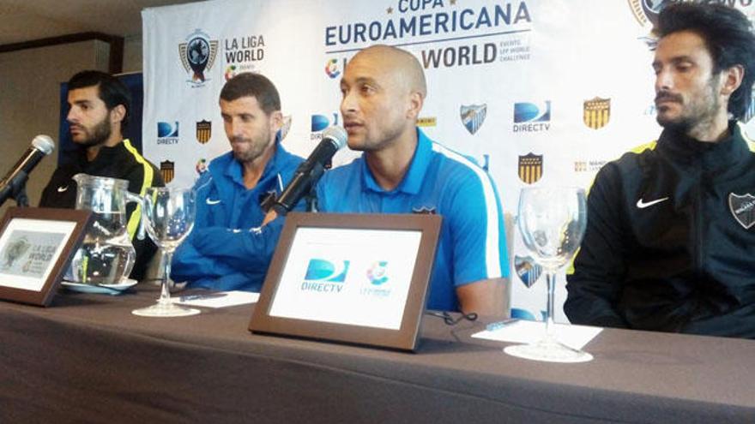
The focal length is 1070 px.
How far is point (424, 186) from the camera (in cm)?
219.9
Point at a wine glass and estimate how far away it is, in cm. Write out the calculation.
Pixel: (552, 252)
Opposite edges: (548, 360), (553, 187)
Size in pixels = sqrt((553 - 548)^2 + (360 - 187)^2) = 173 px
True size ≈ 22.5 cm
Depth = focal length * true size / size in pixels = 1070 * 22.5 / 173 = 139.2 cm
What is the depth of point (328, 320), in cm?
142.1
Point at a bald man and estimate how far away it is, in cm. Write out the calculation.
Pixel: (417, 182)
Opposite edges: (350, 61), (499, 315)
Size in pixels = sqrt((499 - 350)^2 + (315 - 61)^2) = 294 px
True size ≈ 61.5 cm
Depth = focal length * true size / size in pixels = 1070 * 61.5 / 294 = 223.8 cm
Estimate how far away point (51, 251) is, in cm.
167.2
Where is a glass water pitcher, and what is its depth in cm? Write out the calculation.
Pixel: (105, 231)
Opposite edges: (101, 283), (107, 177)
Size in pixels = sqrt((107 - 101)^2 + (283 - 177)^2) = 106 px
True size ≈ 17.7 cm
Depth = focal length * true size / size in pixels = 1070 * 17.7 / 106 = 178.7 cm
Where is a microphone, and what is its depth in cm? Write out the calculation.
Pixel: (311, 170)
Opposite edges: (278, 214), (342, 128)
Size in pixels = sqrt((342 - 278)^2 + (214 - 128)^2) = 107 px
True size ≈ 17.1 cm
Depth = focal length * true size / size in pixels = 1070 * 17.1 / 107 = 171.0 cm
